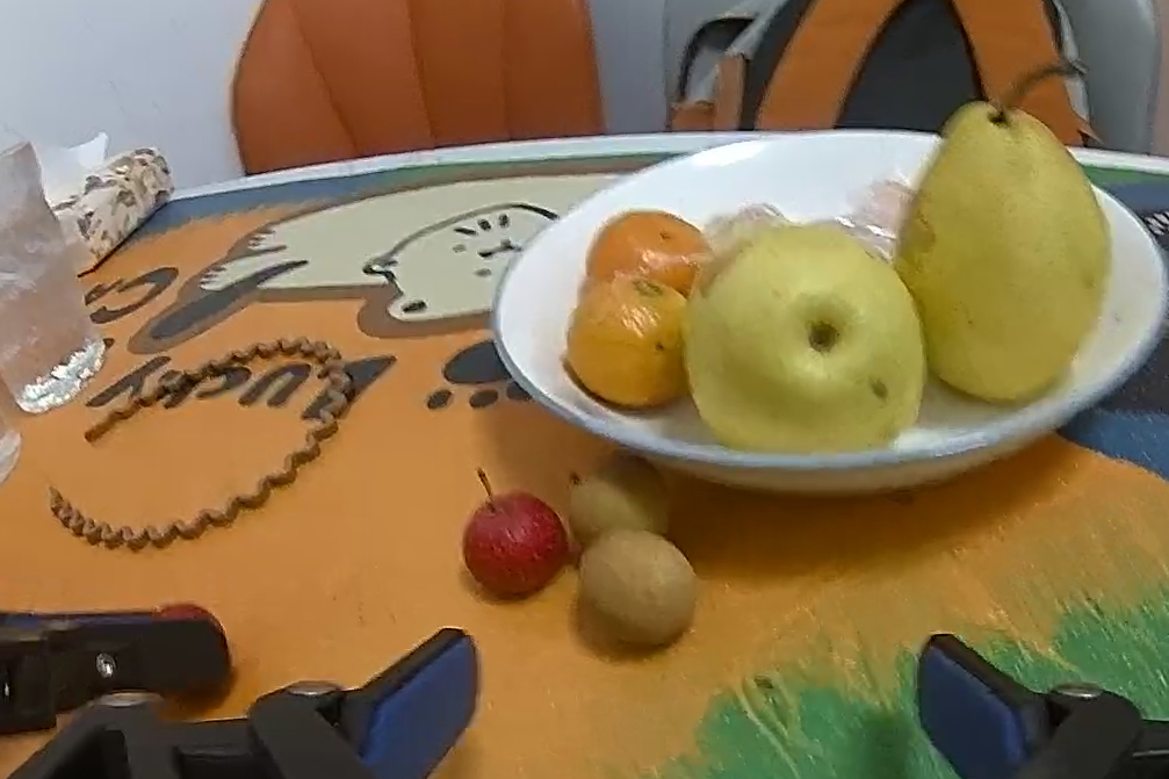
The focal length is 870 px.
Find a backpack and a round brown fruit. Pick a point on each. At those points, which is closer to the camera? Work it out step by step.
Backpack: at (853, 43), depth ≈ 65.2 cm
Round brown fruit: at (634, 578), depth ≈ 19.1 cm
Compare the depths: 19.1 < 65.2
Answer: round brown fruit
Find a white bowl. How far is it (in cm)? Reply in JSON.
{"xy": [821, 174], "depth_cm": 33.2}
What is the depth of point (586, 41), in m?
0.937
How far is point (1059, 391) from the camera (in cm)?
20.6
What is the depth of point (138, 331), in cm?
40.8
